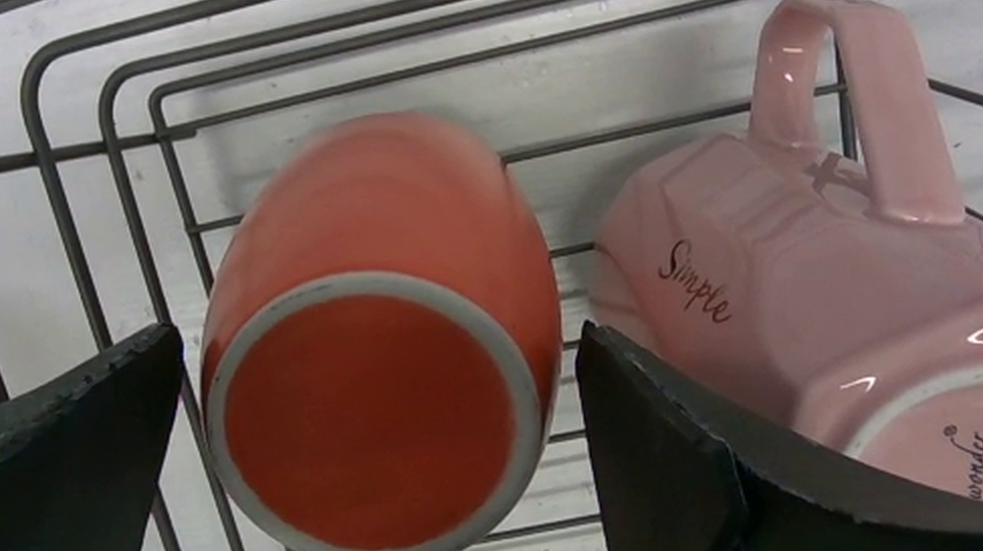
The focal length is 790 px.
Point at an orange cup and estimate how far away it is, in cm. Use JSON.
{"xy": [384, 334], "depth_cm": 13.0}
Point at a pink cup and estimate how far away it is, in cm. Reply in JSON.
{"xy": [832, 289], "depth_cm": 13.5}
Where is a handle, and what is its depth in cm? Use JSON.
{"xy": [909, 158], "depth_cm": 14.6}
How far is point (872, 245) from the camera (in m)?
0.138
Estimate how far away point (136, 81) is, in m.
0.248
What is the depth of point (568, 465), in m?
0.278
